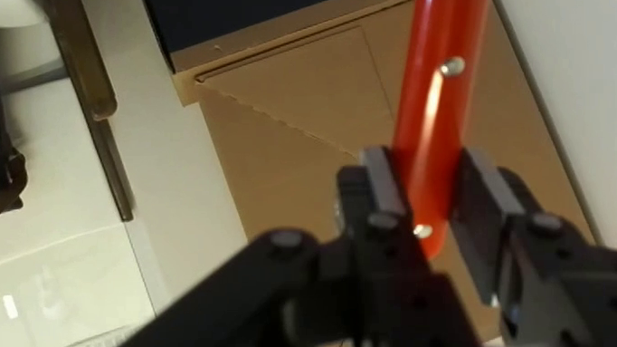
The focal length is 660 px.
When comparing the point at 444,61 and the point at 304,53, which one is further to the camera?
the point at 304,53

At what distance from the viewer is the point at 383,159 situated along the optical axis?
160 mm

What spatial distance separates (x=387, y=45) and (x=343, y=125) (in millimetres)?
148

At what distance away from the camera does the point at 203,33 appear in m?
1.001

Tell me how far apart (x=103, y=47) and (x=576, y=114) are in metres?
0.872

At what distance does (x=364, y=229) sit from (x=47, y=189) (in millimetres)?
1284

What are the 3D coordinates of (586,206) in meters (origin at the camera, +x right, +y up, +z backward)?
(0.441, -0.050, -1.069)

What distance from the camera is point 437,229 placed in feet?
0.532

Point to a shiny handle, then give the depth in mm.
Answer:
[435,105], 144 mm

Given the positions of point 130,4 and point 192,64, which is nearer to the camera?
point 192,64

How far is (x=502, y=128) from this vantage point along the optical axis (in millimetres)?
1072

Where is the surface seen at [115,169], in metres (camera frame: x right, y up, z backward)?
(-0.381, 0.008, -1.309)

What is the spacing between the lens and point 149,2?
991mm

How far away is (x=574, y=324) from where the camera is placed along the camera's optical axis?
0.100m

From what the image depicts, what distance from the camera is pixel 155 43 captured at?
1301 millimetres

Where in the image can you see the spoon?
(451, 6)

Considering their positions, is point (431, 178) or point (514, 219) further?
point (431, 178)

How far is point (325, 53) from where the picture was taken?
1064 mm

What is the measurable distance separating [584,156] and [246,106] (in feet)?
1.743
